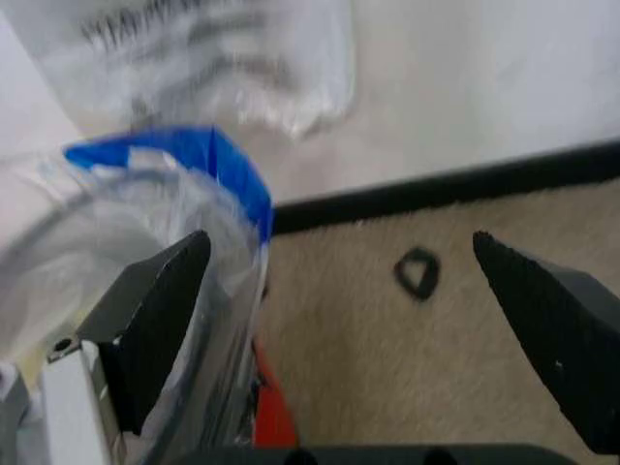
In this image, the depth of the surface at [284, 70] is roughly 328 mm.
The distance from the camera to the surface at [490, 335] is 377 mm.
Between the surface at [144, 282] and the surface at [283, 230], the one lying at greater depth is the surface at [283, 230].
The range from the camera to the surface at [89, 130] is 355 mm.
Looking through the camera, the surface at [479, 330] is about 384 mm away.
